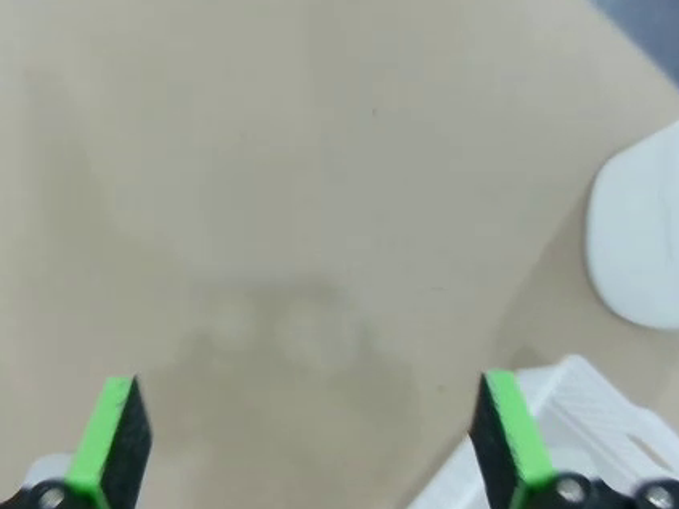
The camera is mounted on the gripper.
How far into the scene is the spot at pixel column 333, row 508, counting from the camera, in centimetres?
34.8 centimetres
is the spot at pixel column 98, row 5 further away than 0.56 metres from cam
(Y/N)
N
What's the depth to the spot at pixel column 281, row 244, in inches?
14.3 inches
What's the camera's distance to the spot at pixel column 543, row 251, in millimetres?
388 millimetres
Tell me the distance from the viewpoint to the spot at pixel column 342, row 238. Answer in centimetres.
36.8 centimetres
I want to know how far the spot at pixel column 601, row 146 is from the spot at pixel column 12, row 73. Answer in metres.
0.433 metres
